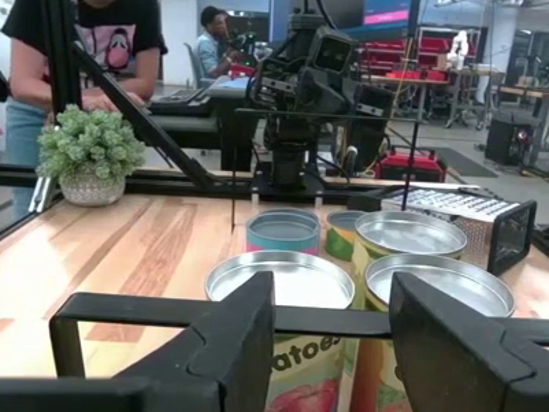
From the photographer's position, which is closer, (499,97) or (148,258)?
(148,258)

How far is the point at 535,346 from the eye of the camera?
0.067 metres

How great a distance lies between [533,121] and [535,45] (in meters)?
0.796

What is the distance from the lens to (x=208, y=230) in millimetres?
650

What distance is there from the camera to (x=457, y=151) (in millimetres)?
5005

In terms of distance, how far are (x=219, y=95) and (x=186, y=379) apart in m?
1.151

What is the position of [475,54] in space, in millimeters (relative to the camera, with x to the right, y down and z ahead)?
(2257, -1702, 4913)

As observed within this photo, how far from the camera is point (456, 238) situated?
26.1 centimetres

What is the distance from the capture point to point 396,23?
928 mm

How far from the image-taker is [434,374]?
78mm

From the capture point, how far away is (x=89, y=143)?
2.212ft

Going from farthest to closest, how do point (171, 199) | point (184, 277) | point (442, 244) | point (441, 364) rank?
point (171, 199) > point (184, 277) > point (442, 244) > point (441, 364)

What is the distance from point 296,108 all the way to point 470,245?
28.3cm

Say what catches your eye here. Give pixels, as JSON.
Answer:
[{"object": "person", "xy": [104, 18]}]

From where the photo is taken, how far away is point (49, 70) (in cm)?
75.2

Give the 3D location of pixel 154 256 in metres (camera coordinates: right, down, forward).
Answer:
(-0.149, 0.063, 0.556)

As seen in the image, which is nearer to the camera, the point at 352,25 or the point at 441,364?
the point at 441,364

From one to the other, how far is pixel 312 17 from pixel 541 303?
467mm
